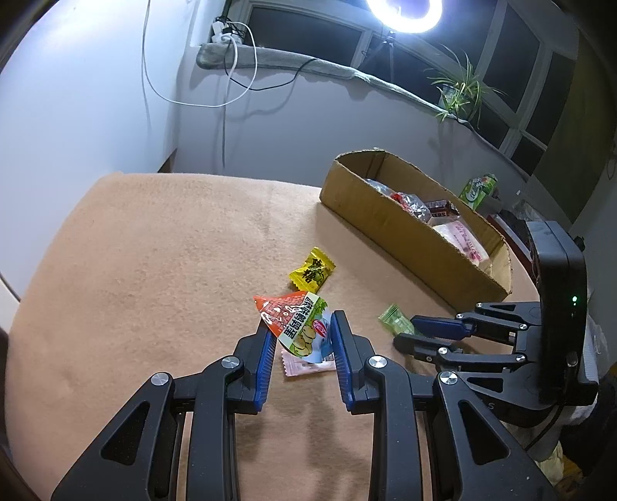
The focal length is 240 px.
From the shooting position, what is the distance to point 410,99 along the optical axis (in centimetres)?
56.1

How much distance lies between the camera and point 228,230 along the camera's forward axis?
0.737 ft

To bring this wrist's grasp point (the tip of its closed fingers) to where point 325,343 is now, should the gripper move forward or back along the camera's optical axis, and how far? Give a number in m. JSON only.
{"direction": "back", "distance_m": 0.028}

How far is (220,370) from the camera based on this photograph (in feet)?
0.231

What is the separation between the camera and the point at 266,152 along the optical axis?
0.661 m

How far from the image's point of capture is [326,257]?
21.7 centimetres

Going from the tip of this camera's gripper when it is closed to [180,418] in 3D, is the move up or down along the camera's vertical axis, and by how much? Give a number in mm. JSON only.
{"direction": "down", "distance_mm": 22}

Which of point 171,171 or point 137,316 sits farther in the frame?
point 171,171

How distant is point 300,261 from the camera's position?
22.2 centimetres

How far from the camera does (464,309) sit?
0.719 ft

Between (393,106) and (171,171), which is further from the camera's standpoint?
(171,171)

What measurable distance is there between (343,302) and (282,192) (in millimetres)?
163

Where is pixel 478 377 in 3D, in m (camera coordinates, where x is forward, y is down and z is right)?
(0.100, 0.073, 0.105)

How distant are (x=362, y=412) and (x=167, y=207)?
25.4cm

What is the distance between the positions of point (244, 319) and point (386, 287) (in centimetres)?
14.1

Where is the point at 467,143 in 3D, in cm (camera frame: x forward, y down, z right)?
(67.5, -43.1, 62.6)

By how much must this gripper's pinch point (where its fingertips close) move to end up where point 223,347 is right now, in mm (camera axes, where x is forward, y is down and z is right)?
(16, 27, -55)

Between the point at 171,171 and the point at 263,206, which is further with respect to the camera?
the point at 171,171

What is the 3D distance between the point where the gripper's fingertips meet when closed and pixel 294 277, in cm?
6.9

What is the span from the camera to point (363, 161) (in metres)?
0.328

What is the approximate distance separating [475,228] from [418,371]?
268mm

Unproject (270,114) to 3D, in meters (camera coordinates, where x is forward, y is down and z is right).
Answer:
(0.575, -0.396, -0.094)

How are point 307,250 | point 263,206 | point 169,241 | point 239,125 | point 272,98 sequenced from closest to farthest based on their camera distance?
point 169,241, point 307,250, point 263,206, point 272,98, point 239,125

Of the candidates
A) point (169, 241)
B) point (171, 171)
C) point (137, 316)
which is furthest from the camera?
point (171, 171)

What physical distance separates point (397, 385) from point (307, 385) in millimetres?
97

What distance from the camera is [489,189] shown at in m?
0.733

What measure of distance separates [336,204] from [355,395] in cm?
24.3
